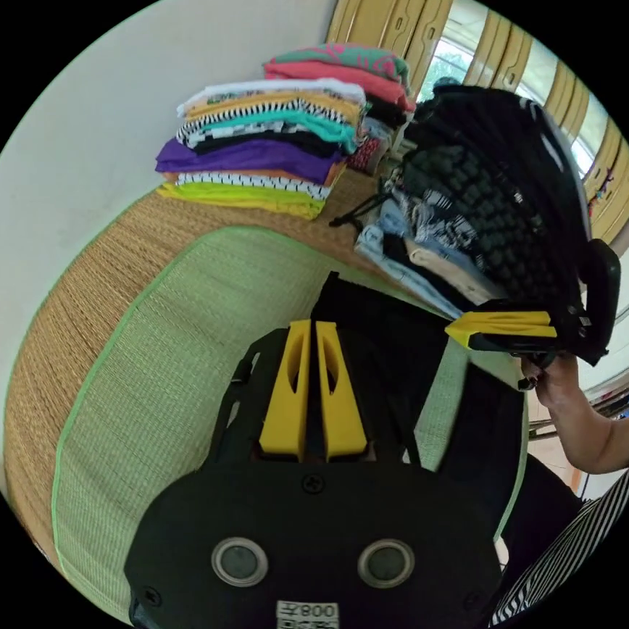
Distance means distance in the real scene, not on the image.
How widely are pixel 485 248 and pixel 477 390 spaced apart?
0.231m

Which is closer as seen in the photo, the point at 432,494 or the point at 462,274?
the point at 432,494

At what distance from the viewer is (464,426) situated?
0.236 metres

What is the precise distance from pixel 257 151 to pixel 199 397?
0.383 m

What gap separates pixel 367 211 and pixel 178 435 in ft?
1.342

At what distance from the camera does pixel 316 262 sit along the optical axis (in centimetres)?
32.3

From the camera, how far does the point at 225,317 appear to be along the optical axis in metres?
0.253

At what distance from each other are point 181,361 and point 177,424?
0.248ft

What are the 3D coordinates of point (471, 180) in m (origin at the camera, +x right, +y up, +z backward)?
(0.182, 0.161, -0.167)

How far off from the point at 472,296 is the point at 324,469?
38.4 cm

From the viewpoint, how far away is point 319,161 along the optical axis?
291mm

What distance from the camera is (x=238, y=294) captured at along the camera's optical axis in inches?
10.68

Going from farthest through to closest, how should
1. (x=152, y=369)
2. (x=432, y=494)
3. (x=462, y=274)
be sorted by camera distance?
(x=462, y=274)
(x=152, y=369)
(x=432, y=494)

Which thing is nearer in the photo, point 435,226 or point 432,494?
point 432,494

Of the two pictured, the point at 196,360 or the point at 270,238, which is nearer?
the point at 196,360

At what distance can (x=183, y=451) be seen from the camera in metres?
0.169

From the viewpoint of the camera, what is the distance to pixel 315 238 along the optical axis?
1.138 ft

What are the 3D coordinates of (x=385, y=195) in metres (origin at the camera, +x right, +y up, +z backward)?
(0.109, 0.187, -0.278)

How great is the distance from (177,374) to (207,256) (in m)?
0.182

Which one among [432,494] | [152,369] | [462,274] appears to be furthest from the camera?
[462,274]

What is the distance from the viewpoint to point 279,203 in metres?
0.355

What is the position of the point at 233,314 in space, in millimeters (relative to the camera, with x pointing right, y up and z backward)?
(-106, 2, -257)

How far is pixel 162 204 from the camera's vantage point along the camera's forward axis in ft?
1.078
